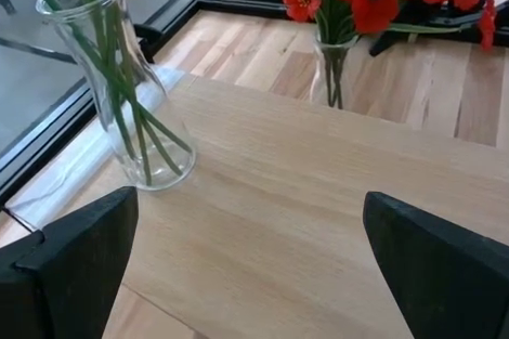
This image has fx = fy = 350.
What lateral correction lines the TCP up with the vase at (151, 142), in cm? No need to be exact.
Left by 6 cm
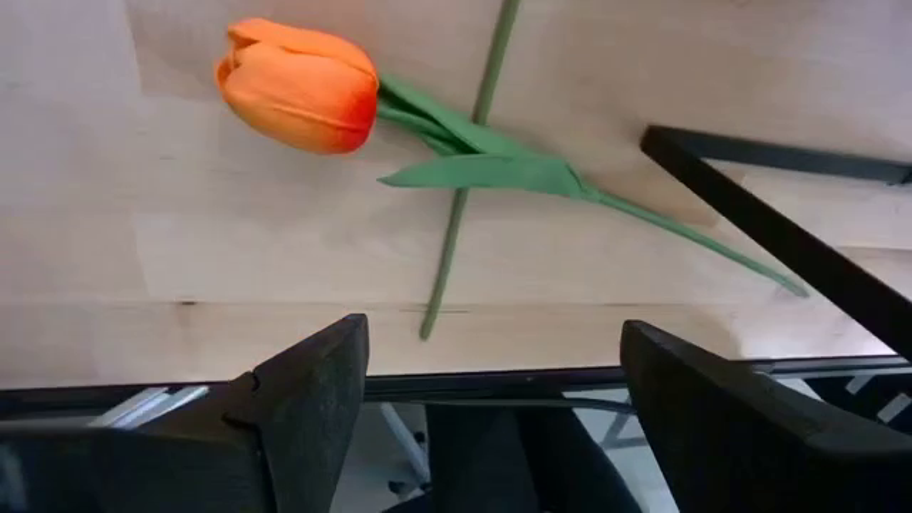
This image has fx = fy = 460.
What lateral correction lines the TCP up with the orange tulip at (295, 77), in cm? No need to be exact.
Left by 5 cm
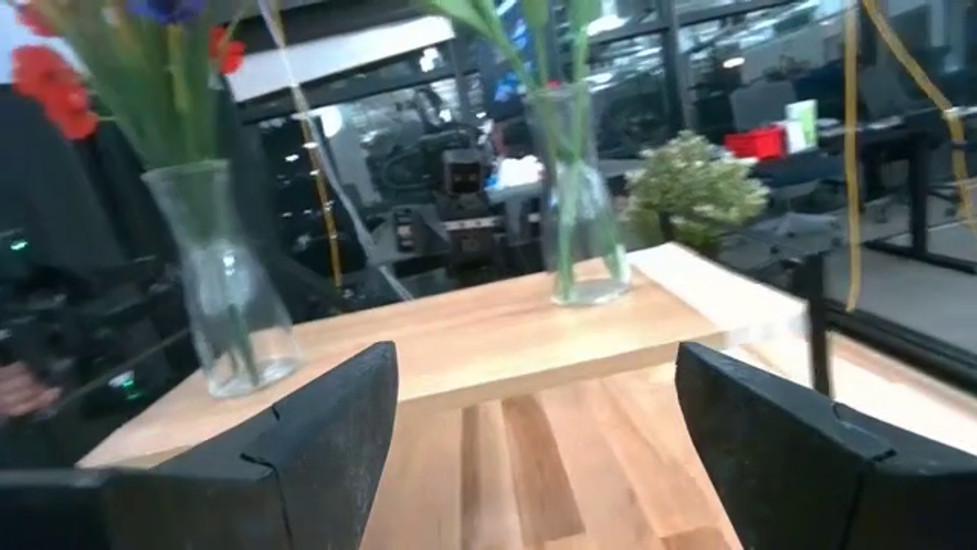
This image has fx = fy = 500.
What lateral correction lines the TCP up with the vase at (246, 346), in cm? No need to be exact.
Left by 17 cm
